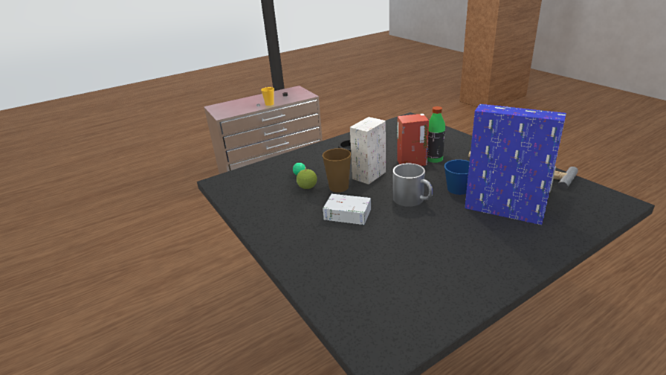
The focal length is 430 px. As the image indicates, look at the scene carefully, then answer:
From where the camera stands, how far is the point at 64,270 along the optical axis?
6.793 ft

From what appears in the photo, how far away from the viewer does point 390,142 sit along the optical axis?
5.216 feet

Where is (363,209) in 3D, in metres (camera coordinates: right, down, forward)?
(0.082, 0.058, 1.143)

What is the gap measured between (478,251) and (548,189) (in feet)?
0.76

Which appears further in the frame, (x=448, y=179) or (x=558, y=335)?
(x=558, y=335)

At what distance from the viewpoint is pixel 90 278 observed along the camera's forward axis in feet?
6.58

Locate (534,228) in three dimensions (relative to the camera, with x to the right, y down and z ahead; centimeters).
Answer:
(50.8, 10.4, 108.4)

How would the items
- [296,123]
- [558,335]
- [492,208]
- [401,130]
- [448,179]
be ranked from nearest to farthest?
[492,208] → [448,179] → [401,130] → [558,335] → [296,123]

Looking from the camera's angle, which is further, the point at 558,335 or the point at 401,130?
the point at 558,335

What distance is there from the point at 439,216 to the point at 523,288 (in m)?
0.31

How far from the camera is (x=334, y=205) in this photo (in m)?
1.17

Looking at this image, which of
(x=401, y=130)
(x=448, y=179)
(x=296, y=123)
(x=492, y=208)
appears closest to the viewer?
(x=492, y=208)

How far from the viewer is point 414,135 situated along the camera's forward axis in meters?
1.36

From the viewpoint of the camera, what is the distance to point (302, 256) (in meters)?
1.05

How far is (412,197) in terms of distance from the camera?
1195 millimetres

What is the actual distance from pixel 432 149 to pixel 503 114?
16.06 inches

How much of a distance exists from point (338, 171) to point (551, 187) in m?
0.62

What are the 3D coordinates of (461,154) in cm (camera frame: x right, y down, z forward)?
(44.1, -11.3, 146.7)

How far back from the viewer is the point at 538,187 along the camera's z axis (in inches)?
41.41

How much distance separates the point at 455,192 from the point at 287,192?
502 mm

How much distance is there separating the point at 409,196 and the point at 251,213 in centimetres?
45.2

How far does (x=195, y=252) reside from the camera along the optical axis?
6.965ft
